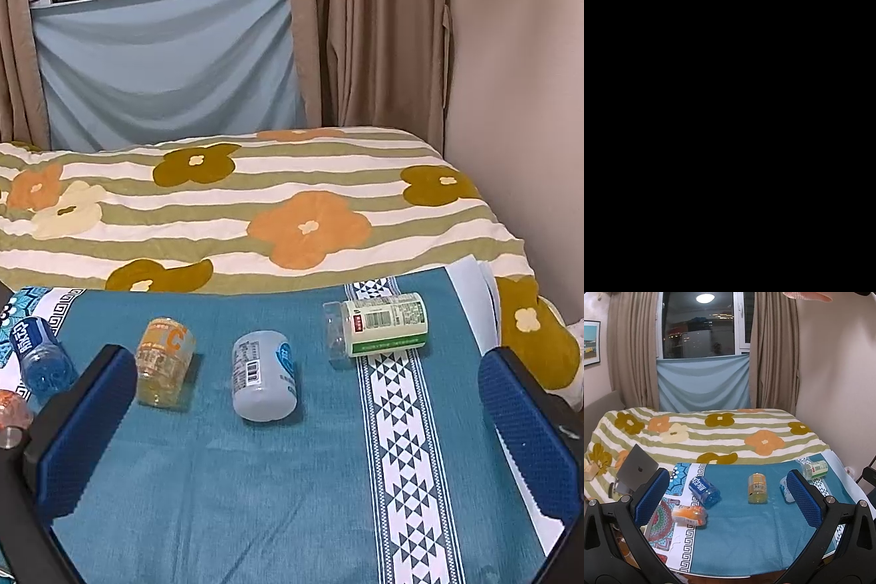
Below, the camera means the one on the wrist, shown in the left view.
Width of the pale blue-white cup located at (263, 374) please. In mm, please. 60 millimetres
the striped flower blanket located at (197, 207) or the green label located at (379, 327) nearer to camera the green label
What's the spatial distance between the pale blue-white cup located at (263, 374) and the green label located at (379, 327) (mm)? 130 millimetres
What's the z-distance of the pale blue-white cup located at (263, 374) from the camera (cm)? 35.9 centimetres
